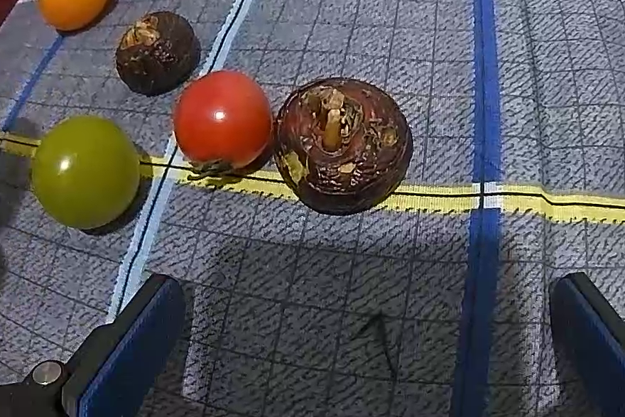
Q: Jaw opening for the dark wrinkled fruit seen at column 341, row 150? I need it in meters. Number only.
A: 0.038
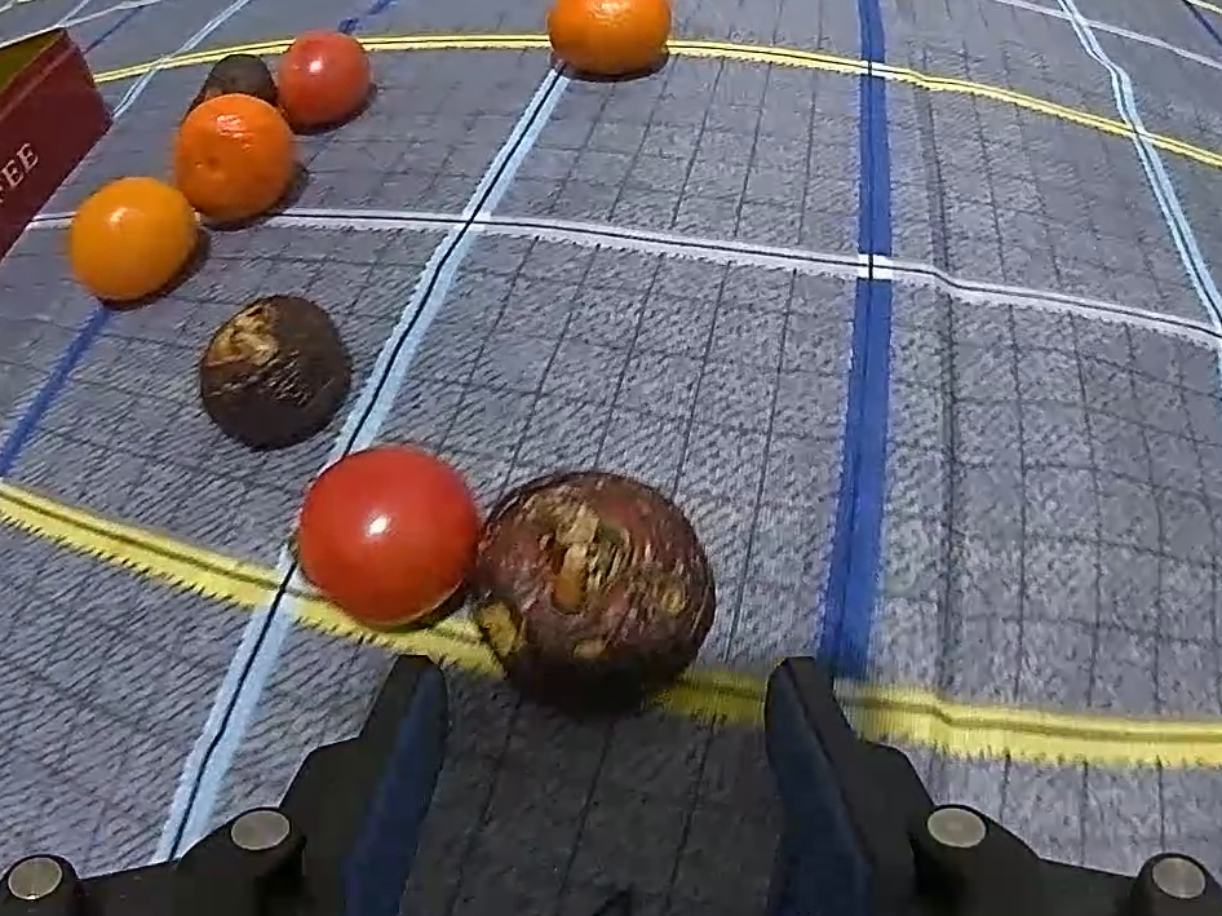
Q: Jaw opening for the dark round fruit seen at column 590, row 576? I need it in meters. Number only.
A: 0.037
